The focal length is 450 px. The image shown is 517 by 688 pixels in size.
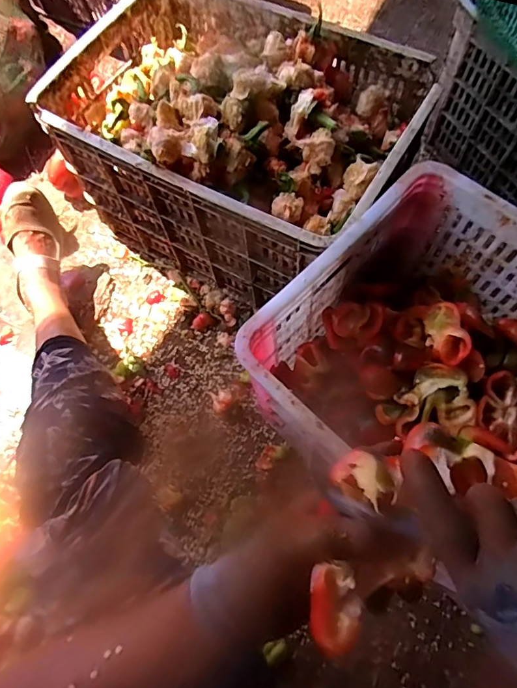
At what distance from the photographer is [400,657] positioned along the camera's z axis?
2.063 ft

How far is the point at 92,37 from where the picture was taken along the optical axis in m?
0.70

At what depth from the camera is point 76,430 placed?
46.4cm

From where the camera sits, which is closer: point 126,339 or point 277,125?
point 277,125

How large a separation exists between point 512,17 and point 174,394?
764 mm

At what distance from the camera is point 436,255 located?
0.67m

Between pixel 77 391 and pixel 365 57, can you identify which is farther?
pixel 365 57

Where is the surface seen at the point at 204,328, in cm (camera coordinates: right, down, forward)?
(-10.1, -3.0, 82.7)

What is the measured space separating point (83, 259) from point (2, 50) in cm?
46.9

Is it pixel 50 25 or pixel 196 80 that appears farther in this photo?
pixel 50 25

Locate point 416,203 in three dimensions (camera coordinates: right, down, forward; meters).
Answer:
(0.219, -0.196, 0.621)

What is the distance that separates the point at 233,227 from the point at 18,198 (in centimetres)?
38.7

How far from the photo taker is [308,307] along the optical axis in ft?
1.94

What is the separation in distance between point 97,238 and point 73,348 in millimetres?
388

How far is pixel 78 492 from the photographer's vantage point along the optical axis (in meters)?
0.43

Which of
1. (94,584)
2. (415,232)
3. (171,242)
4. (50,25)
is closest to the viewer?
(94,584)

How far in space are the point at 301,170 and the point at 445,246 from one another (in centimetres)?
23.2

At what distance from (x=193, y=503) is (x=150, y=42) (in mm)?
776

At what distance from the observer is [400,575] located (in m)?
0.28

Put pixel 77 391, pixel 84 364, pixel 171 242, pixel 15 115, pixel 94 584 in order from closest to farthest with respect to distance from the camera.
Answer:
pixel 94 584 < pixel 77 391 < pixel 84 364 < pixel 171 242 < pixel 15 115

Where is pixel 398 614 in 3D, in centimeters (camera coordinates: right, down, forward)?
(20.0, 38.8, 64.3)

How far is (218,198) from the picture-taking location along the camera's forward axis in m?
0.57

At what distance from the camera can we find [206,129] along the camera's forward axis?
0.57 m
